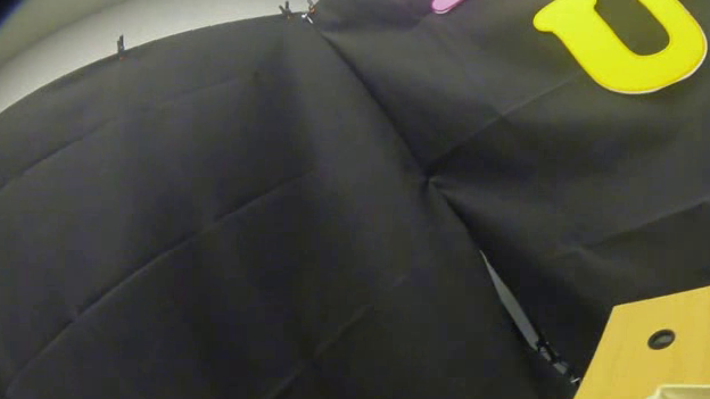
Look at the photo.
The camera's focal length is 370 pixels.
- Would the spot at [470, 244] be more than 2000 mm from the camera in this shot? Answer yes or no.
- no
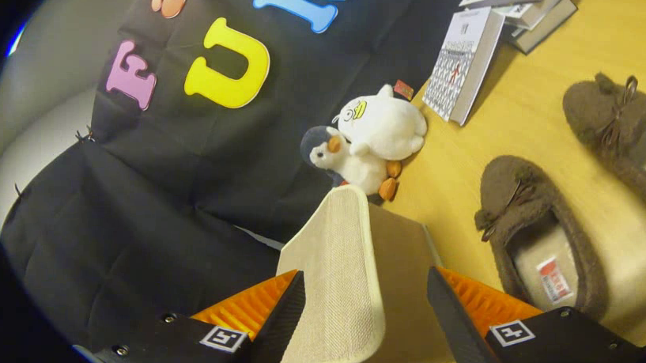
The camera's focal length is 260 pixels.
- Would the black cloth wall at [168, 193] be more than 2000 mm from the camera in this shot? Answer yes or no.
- no
